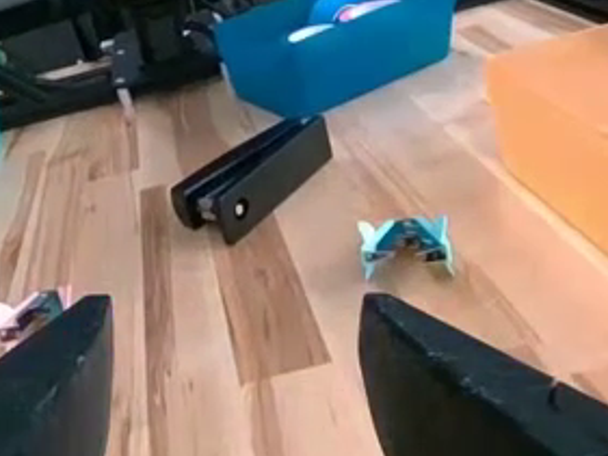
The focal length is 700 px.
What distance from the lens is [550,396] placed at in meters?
0.077

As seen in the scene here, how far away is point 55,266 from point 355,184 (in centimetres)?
20.5

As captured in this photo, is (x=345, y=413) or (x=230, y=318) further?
(x=230, y=318)

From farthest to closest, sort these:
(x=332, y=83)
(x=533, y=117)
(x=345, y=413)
(x=332, y=83) → (x=533, y=117) → (x=345, y=413)

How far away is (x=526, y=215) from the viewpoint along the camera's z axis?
41.2 cm

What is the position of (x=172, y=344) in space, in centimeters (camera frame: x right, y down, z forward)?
(-6.9, 6.1, 35.9)

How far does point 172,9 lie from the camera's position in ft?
2.253

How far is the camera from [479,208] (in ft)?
1.390

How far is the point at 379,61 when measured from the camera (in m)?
0.595

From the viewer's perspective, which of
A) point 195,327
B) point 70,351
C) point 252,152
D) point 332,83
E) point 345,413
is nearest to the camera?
point 70,351

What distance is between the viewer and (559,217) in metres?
0.406

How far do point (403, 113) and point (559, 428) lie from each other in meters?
0.501

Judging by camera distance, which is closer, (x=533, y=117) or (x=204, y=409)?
(x=204, y=409)

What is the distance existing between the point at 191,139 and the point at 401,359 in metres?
0.511

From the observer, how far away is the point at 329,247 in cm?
41.5

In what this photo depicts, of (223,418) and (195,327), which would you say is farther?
(195,327)

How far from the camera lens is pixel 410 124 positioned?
0.536 m

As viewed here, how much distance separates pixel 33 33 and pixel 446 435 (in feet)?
3.712

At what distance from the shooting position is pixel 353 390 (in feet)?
1.036

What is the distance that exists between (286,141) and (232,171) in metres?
0.041

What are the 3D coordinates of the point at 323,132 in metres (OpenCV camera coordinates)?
(0.012, -0.067, 0.500)

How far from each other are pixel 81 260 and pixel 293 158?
15.7cm

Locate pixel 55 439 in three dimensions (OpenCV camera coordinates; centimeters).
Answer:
(-2.6, 2.2, 7.0)
